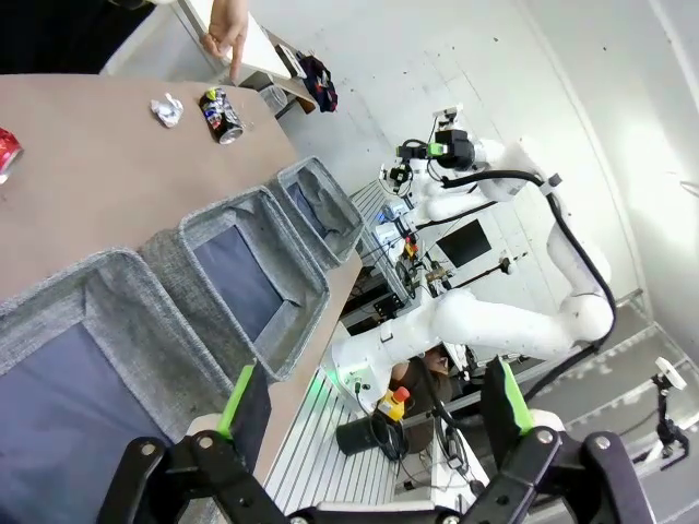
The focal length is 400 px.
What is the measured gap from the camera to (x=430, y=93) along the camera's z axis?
3.246 m

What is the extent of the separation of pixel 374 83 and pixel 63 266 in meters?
3.473

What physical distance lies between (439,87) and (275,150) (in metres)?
2.773

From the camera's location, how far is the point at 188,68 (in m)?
1.182

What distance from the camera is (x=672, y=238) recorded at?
89.23 inches

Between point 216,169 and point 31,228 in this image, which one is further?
point 216,169

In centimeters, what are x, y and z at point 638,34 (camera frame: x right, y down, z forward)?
(163.1, -134.2, 153.7)

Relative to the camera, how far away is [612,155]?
9.135ft

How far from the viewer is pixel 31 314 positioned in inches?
10.09

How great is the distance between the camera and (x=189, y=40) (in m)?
1.141

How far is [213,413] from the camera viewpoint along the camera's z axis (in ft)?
1.208

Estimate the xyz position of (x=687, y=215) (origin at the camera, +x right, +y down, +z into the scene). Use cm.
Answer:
(220.2, -35.1, 192.1)

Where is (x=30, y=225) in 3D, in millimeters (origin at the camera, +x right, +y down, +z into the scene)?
(-320, -43, 297)

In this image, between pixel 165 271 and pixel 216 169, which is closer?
pixel 165 271

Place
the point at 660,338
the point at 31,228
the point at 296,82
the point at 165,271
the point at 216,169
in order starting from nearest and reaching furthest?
the point at 31,228 < the point at 165,271 < the point at 216,169 < the point at 296,82 < the point at 660,338

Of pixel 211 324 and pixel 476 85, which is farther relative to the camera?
pixel 476 85

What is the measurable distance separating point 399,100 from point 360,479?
3207mm

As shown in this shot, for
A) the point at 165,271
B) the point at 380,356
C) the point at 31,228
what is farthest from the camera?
the point at 380,356

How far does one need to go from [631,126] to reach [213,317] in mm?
2990

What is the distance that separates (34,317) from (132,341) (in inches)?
4.25

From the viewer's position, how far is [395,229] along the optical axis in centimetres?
212.1

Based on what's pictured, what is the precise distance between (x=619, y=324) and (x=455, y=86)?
9.121 feet

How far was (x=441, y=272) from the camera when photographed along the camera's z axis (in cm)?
260.4
